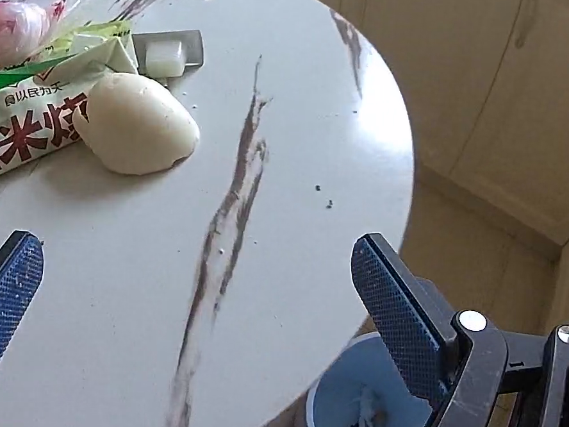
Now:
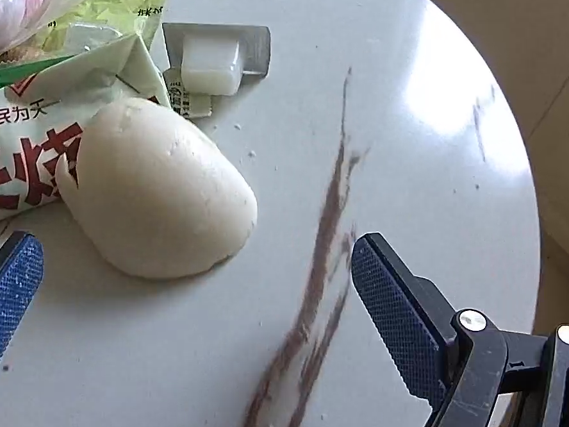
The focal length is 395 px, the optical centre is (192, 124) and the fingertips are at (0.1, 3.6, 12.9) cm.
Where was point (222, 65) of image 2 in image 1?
[171, 55]
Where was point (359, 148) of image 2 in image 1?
[266, 97]
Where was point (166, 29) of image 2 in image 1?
[135, 39]
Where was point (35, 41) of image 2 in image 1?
[49, 50]
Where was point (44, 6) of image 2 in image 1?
[51, 29]
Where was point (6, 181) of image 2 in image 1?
[39, 129]
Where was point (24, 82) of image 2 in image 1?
[46, 72]
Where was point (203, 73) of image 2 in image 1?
[159, 61]
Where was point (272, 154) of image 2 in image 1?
[207, 105]
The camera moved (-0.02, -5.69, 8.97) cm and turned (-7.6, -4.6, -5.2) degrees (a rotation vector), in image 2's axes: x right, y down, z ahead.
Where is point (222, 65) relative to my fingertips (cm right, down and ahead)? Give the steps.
In image 1: (171, 55)
Lens distortion: small
Corrected for the turn = (171, 55) rotated by (7.6, 4.6, 5.2) degrees = (212, -1)
Shift in y = -1 - 65 = -66 px
Pixels from centre = -1 - 124 = -125 px
Depth = (focal length × move down - pixels from centre × move ahead) / shift = (395 × (-5.69) - (-125) × 8.97) / (-66) = (-2247.55 - (-1121.25)) / (-66) = -1126.3 / (-66) = 17.1 cm
Right of the camera = (x - centre x) × depth / focal length = (222 - 192) × 17.1 / 395 = 1.3 cm
Down from the camera = (y - centre y) × depth / focal length = (65 - 124) × 17.1 / 395 = -2.6 cm
Offset = (right, down, depth) - fingertips = (1.3, -2.6, 17.1) - (0.1, 3.6, 12.9) = (1.2, -6.2, 4.2) cm
Would closing now pinch that exact spot? no
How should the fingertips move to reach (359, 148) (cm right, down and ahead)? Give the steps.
In image 1: (266, 97)
Lens distortion: small
Corrected for the turn = (266, 97) rotated by (7.6, 4.6, 5.2) degrees = (306, 51)
Shift in y = 51 - 148 = -97 px
Pixels from centre = 51 - 124 = -73 px
Depth = (focal length × move down - pixels from centre × move ahead) / shift = (395 × (-5.69) - (-73) × 8.97) / (-97) = (-2247.55 - (-654.81)) / (-97) = -1592.74 / (-97) = 16.4 cm
Right of the camera ≈ 7.4 cm
Down from the camera ≈ 1.1 cm
Offset = (right, down, depth) - fingertips = (7.4, 1.1, 16.4) - (0.1, 3.6, 12.9) = (7.3, -2.5, 3.5) cm
Would closing now pinch that exact spot? no
